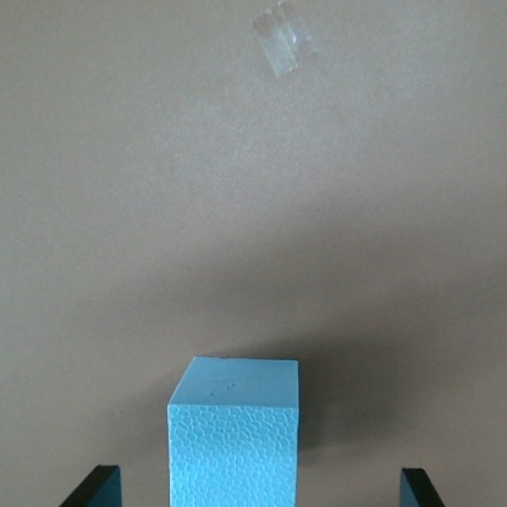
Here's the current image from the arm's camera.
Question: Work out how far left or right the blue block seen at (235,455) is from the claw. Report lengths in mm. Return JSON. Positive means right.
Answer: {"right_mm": -16}

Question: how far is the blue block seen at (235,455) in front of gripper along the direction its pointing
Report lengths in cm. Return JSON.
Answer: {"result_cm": 5.5}

